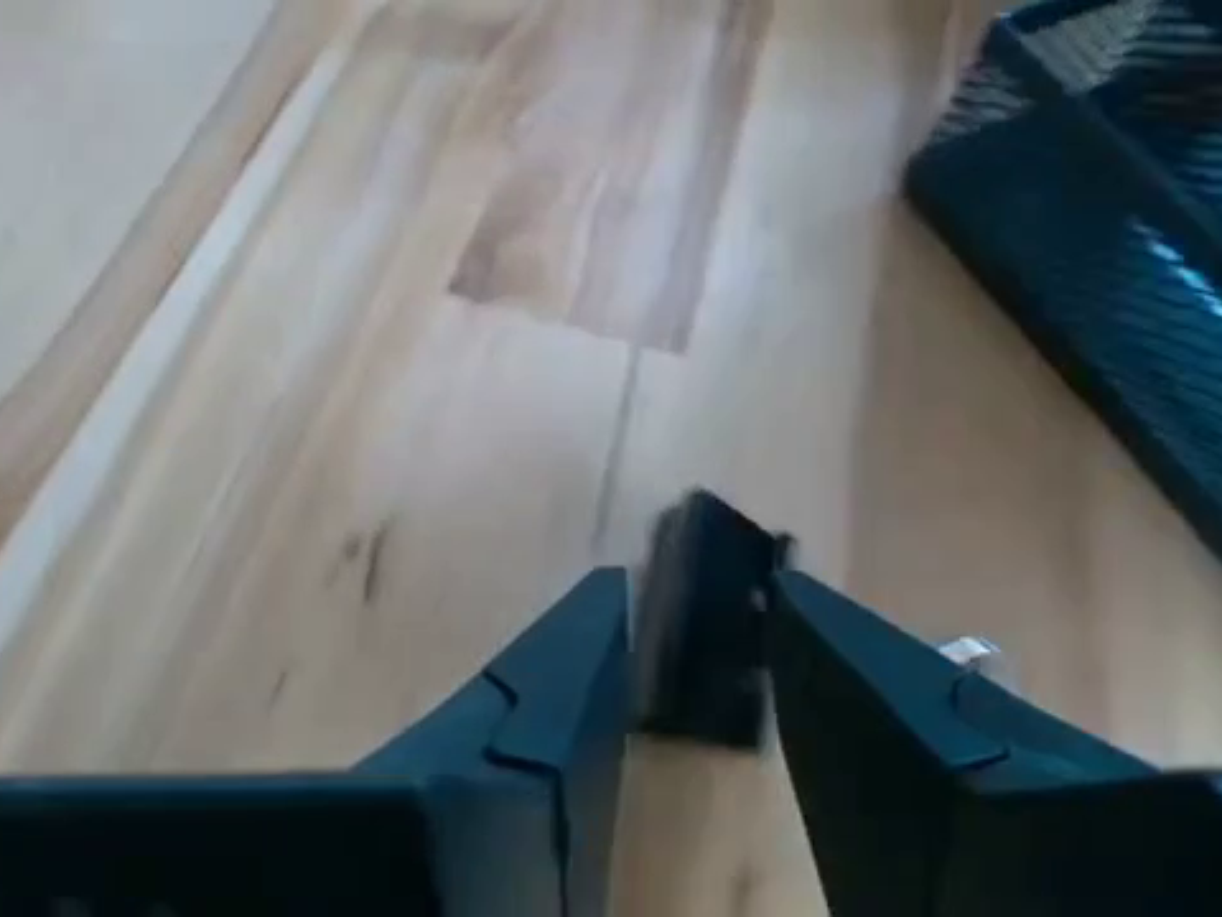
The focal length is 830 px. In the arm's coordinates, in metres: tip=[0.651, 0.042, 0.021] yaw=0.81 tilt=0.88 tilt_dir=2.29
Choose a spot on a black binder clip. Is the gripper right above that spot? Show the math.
Black binder clip: at (709, 668)
Spot straight below the gripper: (697, 617)
Offset right in the image ≈ 0.002 m
Offset up in the image ≈ -0.006 m
Image right, in the arm's axes = (cos(yaw), sin(yaw)) = (cos(0.81), sin(0.81)) = (0.689, 0.724)
Image up, in the arm's axes = (-sin(yaw), cos(yaw)) = (-0.724, 0.689)
Move = offset right × image right + offset up × image up = 0.002 × (0.689, 0.724) + (-0.006) × (-0.724, 0.689) = (0.006, -0.003) m
Target = tip + move = (0.651, 0.042) + (0.006, -0.003) = (0.657, 0.039) m
Distance to move = √(0.006² + (-0.003)²) = 0.007 m
Lined up (within 0.02 m)? 0.007 < 0.02, so yes
